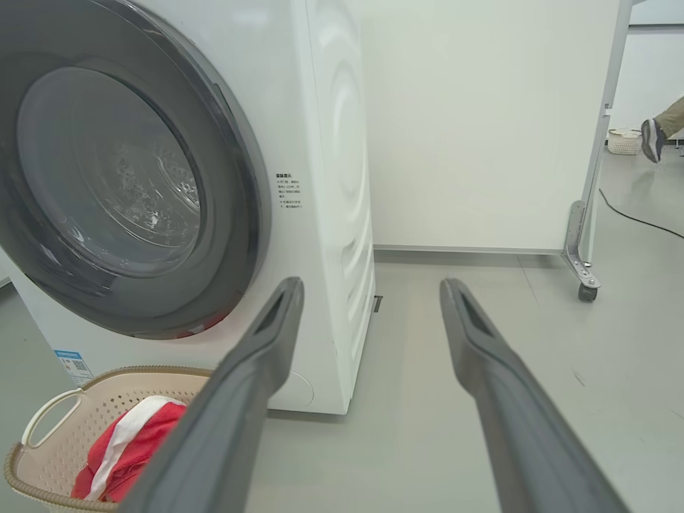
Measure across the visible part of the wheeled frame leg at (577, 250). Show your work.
Actual size: about 24.6 cm
Edge pixels: (570, 208), (587, 300)
Size in the image = sqrt((587 - 570)^2 + (300 - 208)^2) = 94 px
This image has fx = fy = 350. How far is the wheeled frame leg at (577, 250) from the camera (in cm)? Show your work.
Depth = focal length * actual size / size in the image = 350 * 24.6 / 94 = 91.6 cm
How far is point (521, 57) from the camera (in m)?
0.78
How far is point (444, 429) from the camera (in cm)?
59.5
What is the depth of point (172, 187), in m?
0.47
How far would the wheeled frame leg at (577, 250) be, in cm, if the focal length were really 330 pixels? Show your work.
Depth = focal length * actual size / size in the image = 330 * 24.6 / 94 = 86.4 cm
